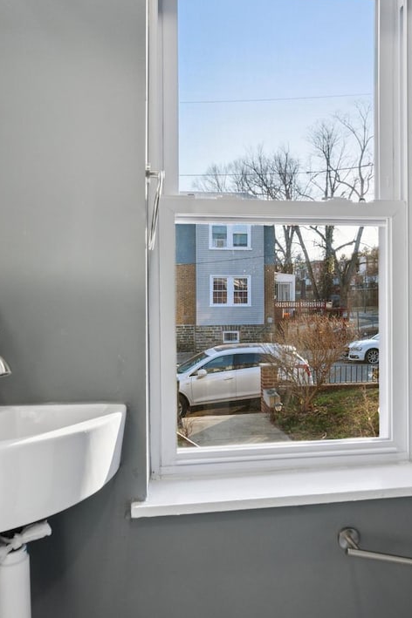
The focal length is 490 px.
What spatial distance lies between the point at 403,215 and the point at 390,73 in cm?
41

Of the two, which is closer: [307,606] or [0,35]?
[0,35]

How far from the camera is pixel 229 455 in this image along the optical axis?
1.29m

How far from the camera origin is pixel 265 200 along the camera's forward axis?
1295mm

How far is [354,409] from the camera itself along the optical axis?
1.39 m

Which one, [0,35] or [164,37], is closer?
[0,35]

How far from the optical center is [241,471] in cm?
128

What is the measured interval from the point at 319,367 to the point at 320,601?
0.56 m

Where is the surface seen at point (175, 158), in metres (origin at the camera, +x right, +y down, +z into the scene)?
(-0.08, -0.40, 1.27)

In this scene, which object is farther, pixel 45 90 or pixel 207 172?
pixel 207 172

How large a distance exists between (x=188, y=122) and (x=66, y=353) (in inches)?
27.4

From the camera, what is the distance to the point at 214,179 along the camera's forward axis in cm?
131

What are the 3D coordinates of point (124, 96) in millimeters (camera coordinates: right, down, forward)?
(-178, -464, 1052)

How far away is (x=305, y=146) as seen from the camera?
1362 mm

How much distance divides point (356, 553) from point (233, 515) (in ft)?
0.95

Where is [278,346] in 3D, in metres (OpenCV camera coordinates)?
(0.20, 0.10, 1.34)

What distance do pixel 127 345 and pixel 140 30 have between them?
27.2 inches

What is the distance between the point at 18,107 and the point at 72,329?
49 cm

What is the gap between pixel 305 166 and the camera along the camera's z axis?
1.36 m

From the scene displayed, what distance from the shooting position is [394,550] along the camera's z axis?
1.23 meters

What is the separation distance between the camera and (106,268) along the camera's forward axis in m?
1.05
